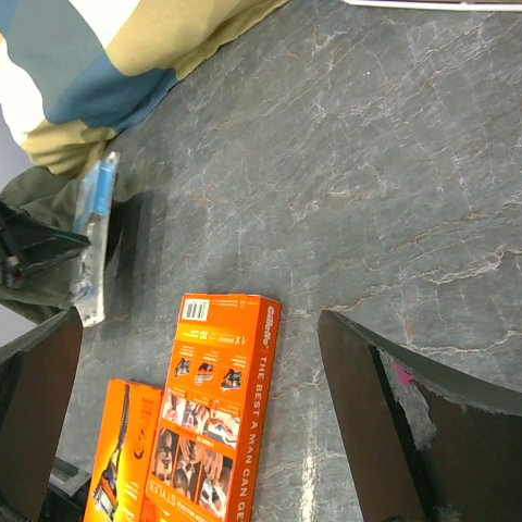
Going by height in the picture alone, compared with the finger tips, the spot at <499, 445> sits lower.
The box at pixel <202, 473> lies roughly 8.2 in from the fingertips.
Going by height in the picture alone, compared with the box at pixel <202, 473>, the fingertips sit higher.
